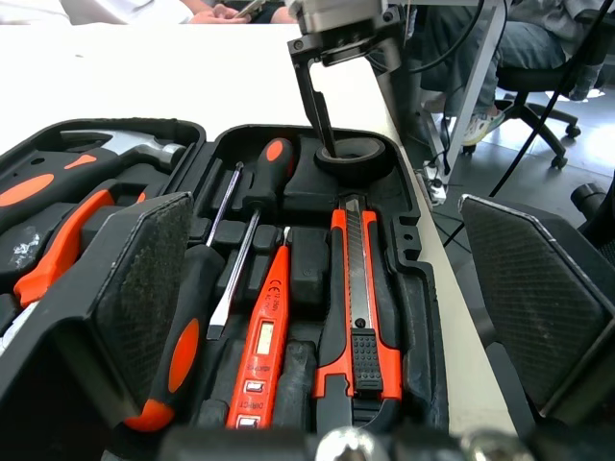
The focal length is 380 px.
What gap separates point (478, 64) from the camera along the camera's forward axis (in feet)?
3.572

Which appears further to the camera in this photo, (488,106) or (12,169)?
(488,106)

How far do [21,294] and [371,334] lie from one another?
0.568 ft

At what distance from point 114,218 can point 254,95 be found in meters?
0.376

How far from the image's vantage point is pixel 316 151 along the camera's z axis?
10.93 inches

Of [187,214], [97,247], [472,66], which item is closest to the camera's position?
[97,247]

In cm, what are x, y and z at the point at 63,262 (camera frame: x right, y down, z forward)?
(-13.3, 1.8, 20.0)

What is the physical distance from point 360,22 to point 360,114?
0.163 meters

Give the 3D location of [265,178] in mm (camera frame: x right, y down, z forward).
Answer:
(-29, -35, 252)

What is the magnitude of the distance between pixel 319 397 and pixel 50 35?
0.759 m

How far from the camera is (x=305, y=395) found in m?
0.151

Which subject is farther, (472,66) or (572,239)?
(472,66)

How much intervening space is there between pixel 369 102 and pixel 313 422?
346 mm

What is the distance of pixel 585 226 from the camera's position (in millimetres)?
506

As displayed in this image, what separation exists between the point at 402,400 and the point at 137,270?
0.419 feet

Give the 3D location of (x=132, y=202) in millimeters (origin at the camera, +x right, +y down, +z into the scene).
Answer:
(-122, -19, 257)

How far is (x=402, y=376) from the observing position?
0.159m

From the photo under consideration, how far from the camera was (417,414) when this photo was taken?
0.494 ft

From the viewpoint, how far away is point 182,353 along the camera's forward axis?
0.161 m

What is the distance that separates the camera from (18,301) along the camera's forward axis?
7.40 inches

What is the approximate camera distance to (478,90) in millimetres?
1167

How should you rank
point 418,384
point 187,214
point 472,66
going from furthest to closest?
point 472,66, point 418,384, point 187,214
